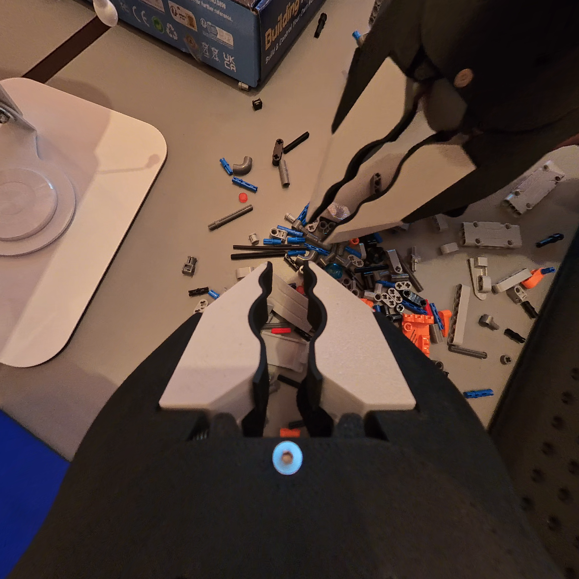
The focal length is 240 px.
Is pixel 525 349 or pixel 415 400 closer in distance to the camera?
pixel 415 400

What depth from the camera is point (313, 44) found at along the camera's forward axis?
0.26 m

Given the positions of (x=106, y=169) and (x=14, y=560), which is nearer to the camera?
(x=14, y=560)

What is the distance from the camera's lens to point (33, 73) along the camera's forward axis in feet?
0.75

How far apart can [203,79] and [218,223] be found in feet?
0.51

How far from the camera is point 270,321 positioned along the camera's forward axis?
0.660 feet

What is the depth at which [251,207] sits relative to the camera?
0.22 meters

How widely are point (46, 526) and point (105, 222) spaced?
21.9 centimetres

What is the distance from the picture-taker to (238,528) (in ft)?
0.13

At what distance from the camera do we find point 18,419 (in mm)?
177

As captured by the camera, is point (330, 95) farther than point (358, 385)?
Yes

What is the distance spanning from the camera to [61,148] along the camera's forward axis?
0.21 metres

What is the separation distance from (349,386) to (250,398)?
0.03 metres

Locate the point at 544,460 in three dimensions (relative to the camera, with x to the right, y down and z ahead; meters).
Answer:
(0.191, 0.128, 0.182)

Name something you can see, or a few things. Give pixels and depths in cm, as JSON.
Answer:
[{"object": "box", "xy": [219, 28], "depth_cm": 20.7}, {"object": "bench", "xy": [175, 103], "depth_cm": 23.4}, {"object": "light grey panel", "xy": [289, 302], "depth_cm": 19.3}, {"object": "table", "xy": [156, 103], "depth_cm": 23.2}]

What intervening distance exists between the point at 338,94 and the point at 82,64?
250 millimetres

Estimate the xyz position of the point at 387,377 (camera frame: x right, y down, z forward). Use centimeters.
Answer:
(2.8, 2.5, 7.0)

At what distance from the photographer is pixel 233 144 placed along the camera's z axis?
23.1cm
